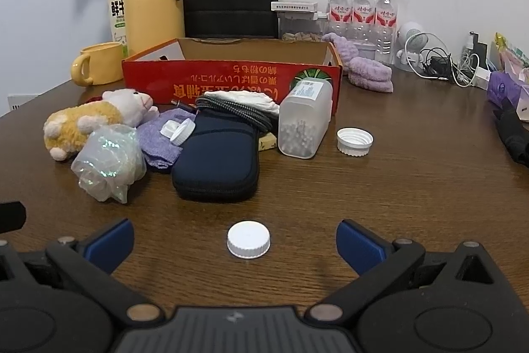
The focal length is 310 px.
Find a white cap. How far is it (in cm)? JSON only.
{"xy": [249, 239], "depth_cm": 20.2}
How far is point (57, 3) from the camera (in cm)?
90.9
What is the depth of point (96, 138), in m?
0.243
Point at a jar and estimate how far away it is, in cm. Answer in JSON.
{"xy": [304, 120], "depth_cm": 29.5}
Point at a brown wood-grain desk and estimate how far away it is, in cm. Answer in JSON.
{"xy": [423, 202], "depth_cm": 24.1}
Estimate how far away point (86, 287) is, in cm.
6.3
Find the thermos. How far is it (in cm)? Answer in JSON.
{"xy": [154, 9], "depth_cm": 59.9}
